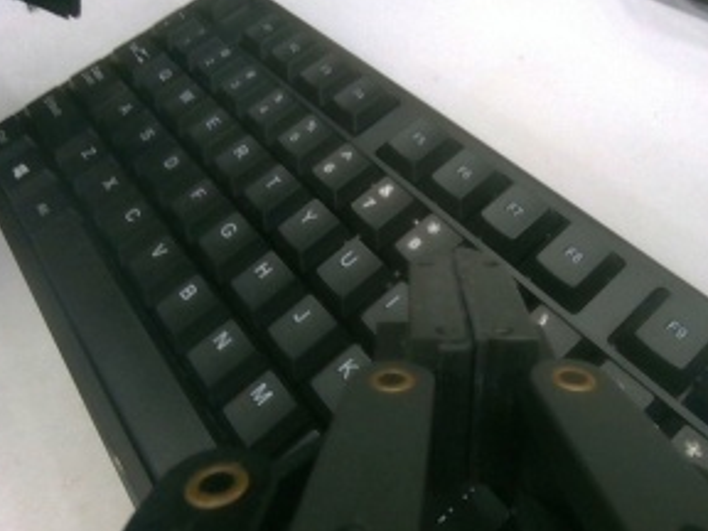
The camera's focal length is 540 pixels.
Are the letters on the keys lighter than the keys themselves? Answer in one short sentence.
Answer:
Yes, the letters are lighter than the dark keys.
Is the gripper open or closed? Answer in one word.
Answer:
Closed
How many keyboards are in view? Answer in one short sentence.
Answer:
There is one keyboard in view.
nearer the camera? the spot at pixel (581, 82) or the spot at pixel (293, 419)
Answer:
The spot at pixel (293, 419)
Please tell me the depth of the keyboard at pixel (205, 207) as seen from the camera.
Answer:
16.3 centimetres
